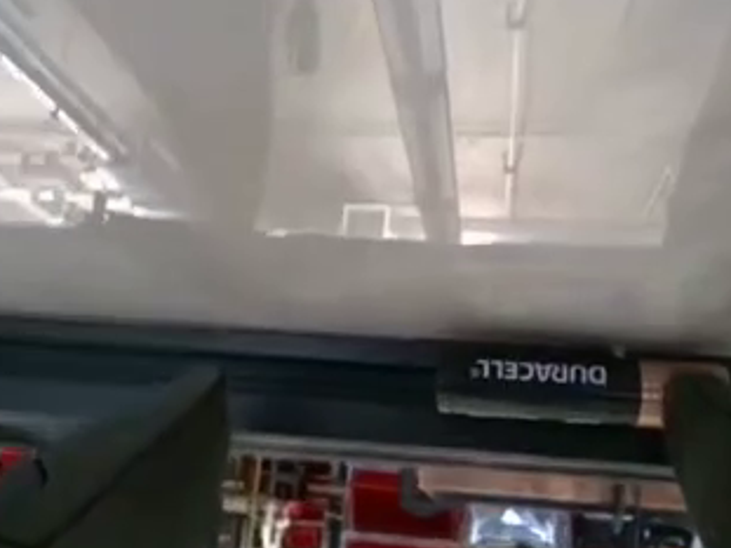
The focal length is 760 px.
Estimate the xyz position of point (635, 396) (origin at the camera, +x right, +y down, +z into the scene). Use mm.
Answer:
(40, 18, 111)

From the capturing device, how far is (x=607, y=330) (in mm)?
108

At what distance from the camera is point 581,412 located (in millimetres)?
114

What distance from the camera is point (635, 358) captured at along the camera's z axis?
11.4 cm

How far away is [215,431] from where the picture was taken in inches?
3.55

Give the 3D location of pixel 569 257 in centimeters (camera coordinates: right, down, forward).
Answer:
(2.3, -0.2, 8.4)

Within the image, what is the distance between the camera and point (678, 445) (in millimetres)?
107

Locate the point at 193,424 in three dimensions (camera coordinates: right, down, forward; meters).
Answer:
(-0.019, 0.017, 0.086)

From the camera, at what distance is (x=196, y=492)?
84mm

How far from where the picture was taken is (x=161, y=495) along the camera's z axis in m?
0.076

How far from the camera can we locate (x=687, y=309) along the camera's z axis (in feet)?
0.317

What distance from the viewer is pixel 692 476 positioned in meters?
0.102
